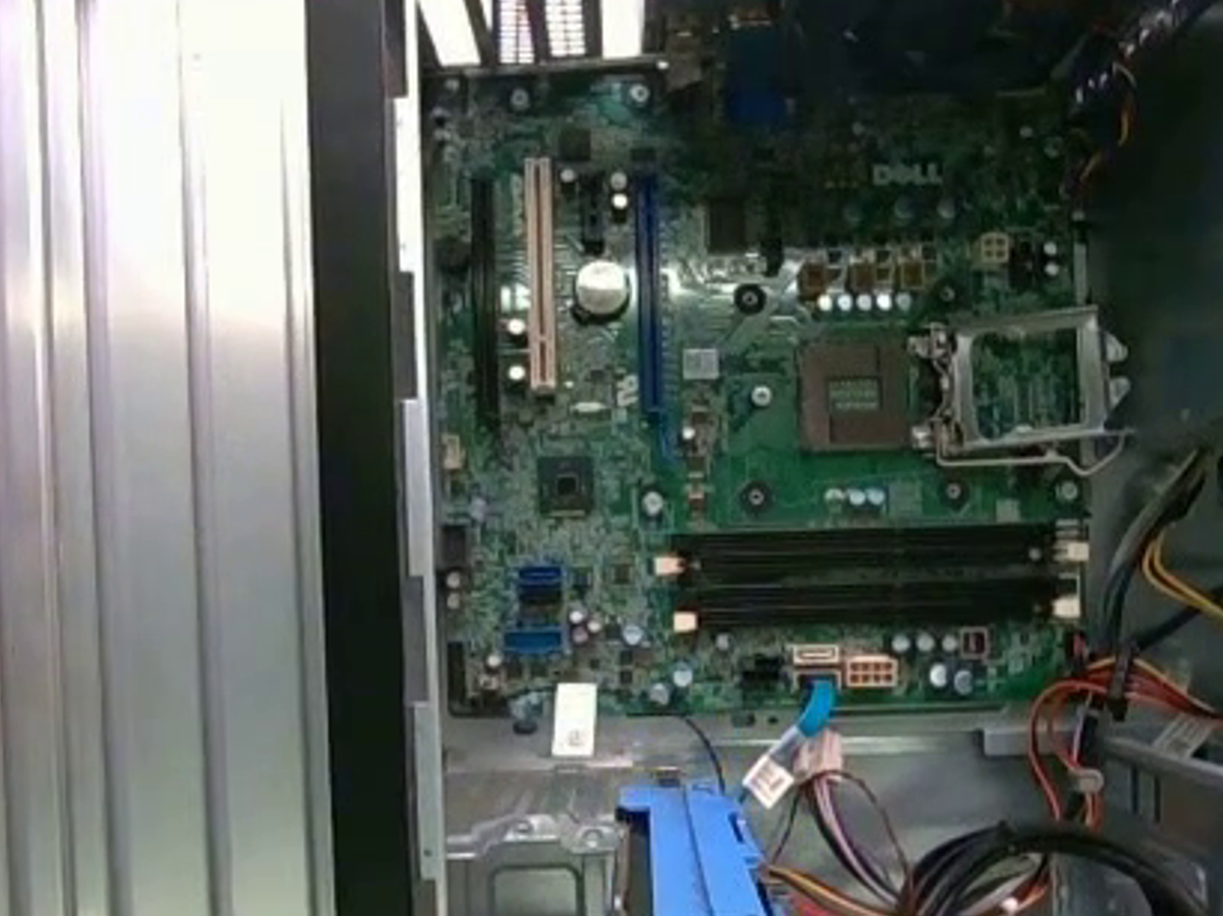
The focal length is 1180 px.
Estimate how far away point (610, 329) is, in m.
0.449
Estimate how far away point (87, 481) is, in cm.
46.7
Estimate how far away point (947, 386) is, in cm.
44.3
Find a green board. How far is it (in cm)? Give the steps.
Position in the image: (812, 240)
Endpoints: (753, 130), (765, 706)
Apparent size = √((765 - 753)² + (706 - 130)²) = 576 px
Real size ≈ 22.0 cm
Distance from the camera = focal length × real size / apparent size = 1180 × 22.0 / 576 = 45.1 cm
